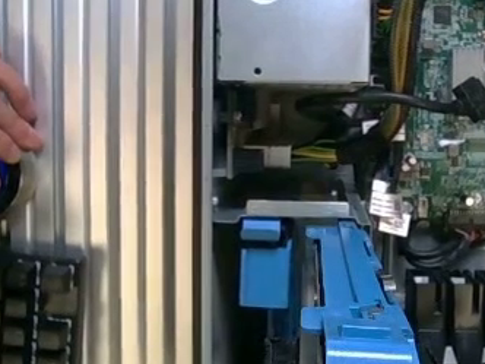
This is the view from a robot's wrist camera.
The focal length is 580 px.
wondering how long the blue bracket at 265,250 is
A. 76 millimetres
B. 21 millimetres
C. 40 millimetres
C
Planning a pinch grasp on the blue bracket at 265,250: how wide is it?
A. 35 millimetres
B. 95 millimetres
C. 21 millimetres
D. 57 millimetres
C
Depth to the blue bracket at 265,250, please.
A. 121 millimetres
B. 251 millimetres
B
